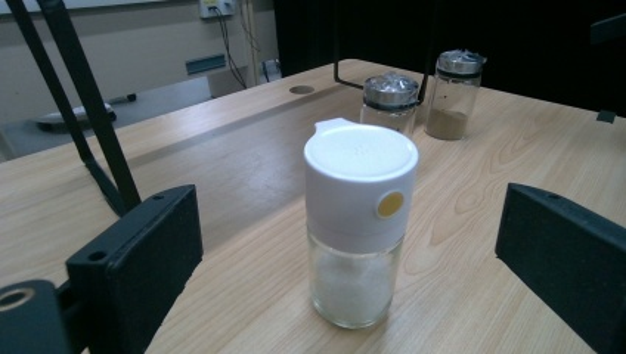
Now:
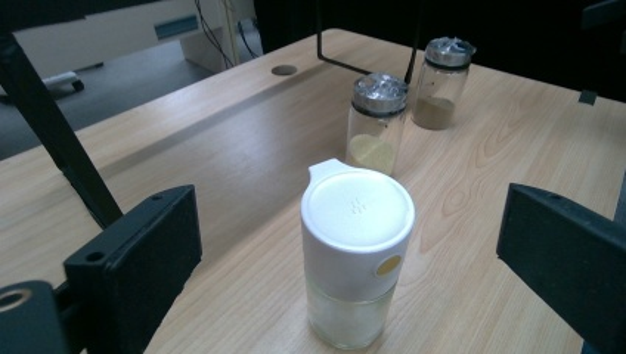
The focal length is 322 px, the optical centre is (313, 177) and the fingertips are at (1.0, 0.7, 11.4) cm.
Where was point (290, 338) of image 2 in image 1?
[290, 316]
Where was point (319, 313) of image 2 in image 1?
[320, 279]
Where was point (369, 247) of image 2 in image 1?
[369, 177]
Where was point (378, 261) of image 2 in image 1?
[379, 195]
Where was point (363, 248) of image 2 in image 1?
[363, 178]
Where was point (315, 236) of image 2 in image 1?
[314, 168]
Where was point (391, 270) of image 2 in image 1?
[395, 213]
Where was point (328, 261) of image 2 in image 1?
[327, 194]
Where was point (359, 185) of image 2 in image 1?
[363, 136]
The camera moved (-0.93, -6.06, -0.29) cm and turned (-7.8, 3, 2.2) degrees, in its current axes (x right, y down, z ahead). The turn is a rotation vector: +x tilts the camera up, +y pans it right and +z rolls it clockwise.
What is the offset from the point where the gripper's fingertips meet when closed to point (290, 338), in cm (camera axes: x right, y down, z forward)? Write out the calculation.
Match in image 1: (290, 316)
Lens distortion: small
Without the rotation = (290, 316) rotated by (7.8, -3, -2.2) degrees = (279, 268)
Disparity in y = 268 - 338 = -70 px
Pixels from centre = 268 - 177 = 91 px
Depth = (focal length * move down - pixels from centre * move ahead) / disparity = (322 * (-6.06) - 91 * (-0.29)) / (-70) = (-1951.32 - (-26.39)) / (-70) = -1924.93 / (-70) = 27.5 cm
Right of the camera = (x - centre x) * depth / focal length = (290 - 313) * 27.5 / 322 = -2.0 cm
Down from the camera = (y - centre y) * depth / focal length = (338 - 177) * 27.5 / 322 = 13.8 cm
From the fingertips = (right, down, depth) - fingertips = (-2.0, 13.8, 27.5) - (1.0, 0.7, 11.4) = (-3.0, 13.1, 16.1) cm
Would closing now pinch that exact spot? no
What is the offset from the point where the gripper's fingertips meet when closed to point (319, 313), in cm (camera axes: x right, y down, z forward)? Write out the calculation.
Match in image 1: (320, 279)
Lens distortion: small
Without the rotation = (320, 279) rotated by (7.8, -3, -2.2) degrees = (306, 232)
Disparity in y = 232 - 313 = -81 px
Pixels from centre = 232 - 177 = 55 px
Depth = (focal length * move down - pixels from centre * move ahead) / disparity = (322 * (-6.06) - 55 * (-0.29)) / (-81) = (-1951.32 - (-15.95)) / (-81) = -1935.37 / (-81) = 23.9 cm
Right of the camera = (x - centre x) * depth / focal length = (319 - 313) * 23.9 / 322 = 0.4 cm
Down from the camera = (y - centre y) * depth / focal length = (313 - 177) * 23.9 / 322 = 10.1 cm
From the fingertips = (right, down, depth) - fingertips = (0.4, 10.1, 23.9) - (1.0, 0.7, 11.4) = (-0.6, 9.4, 12.5) cm
Would closing now pinch that exact spot? no
